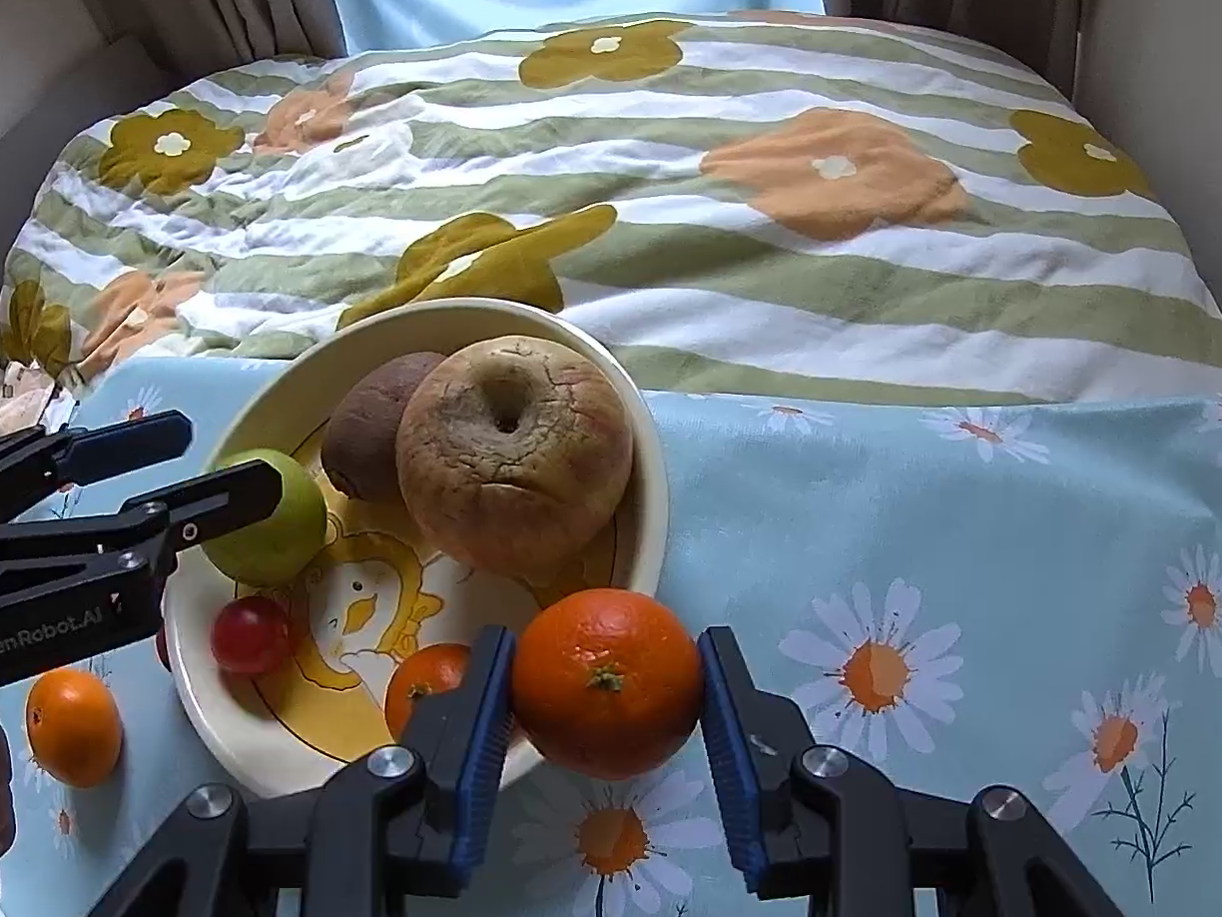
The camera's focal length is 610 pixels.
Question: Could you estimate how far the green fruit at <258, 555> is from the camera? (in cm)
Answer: Somewhere near 19.5 centimeters.

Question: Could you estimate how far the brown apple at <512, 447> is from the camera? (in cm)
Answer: Somewhere near 16.2 centimeters.

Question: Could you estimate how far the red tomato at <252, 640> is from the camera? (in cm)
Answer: Somewhere near 18.8 centimeters.

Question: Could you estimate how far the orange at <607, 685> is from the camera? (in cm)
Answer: Somewhere near 9.8 centimeters.

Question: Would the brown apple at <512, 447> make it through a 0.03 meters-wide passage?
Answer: no

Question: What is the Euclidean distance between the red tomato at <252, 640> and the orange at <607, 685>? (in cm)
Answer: Roughly 15.5 centimeters in a straight line.

